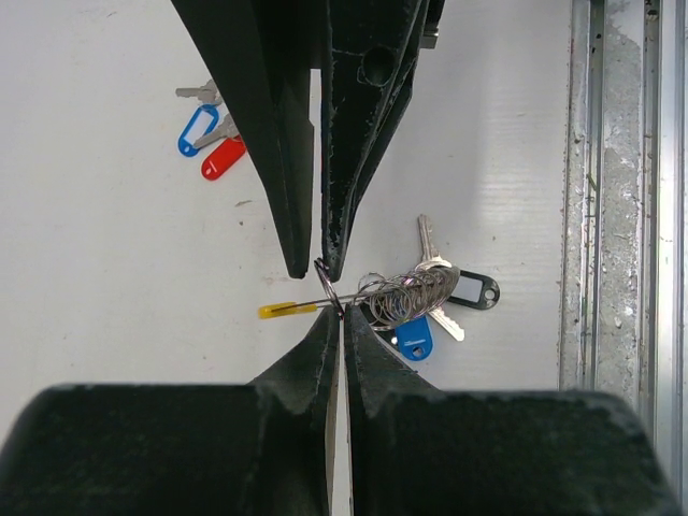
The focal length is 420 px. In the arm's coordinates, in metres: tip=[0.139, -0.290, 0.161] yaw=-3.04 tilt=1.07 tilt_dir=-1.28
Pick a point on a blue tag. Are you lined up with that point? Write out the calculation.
Blue tag: pixel (414, 338)
Where the gripper would land, going straight down: (415, 322)
Offset right in the picture ≈ -0.001 m
Offset up in the picture ≈ -0.010 m
Picture right, in the arm's axes = (cos(yaw), sin(yaw)) = (cos(-3.04), sin(-3.04)) = (-0.995, -0.101)
Picture up, in the arm's axes = (-sin(yaw), cos(yaw)) = (0.101, -0.995)
Move = offset right * picture right + offset up * picture up = -0.001 * (-0.995, -0.101) + (-0.010) * (0.101, -0.995) = (0.000, 0.010) m
New position = tip + move = (0.139, -0.290) + (0.000, 0.010) = (0.139, -0.280) m
Length of the move = sqrt(0.000^2 + 0.010^2) = 0.010 m
Lined up (within 0.02 m)? 0.010 < 0.02, so yes
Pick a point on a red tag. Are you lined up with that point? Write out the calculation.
Red tag: pixel (230, 149)
Where the gripper would land, going straight down: (415, 322)
Offset right in the picture ≈ -0.149 m
Offset up in the picture ≈ 0.141 m
Picture right, in the arm's axes = (cos(yaw), sin(yaw)) = (cos(-3.04), sin(-3.04)) = (-0.995, -0.101)
Picture up, in the arm's axes = (-sin(yaw), cos(yaw)) = (0.101, -0.995)
Move = offset right * picture right + offset up * picture up = -0.149 * (-0.995, -0.101) + 0.141 * (0.101, -0.995) = (0.162, -0.125) m
New position = tip + move = (0.139, -0.290) + (0.162, -0.125) = (0.301, -0.415) m
Length of the move = sqrt(0.162^2 + (-0.125)^2) = 0.205 m
Lined up (within 0.02 m)? 0.205 >= 0.02, so no
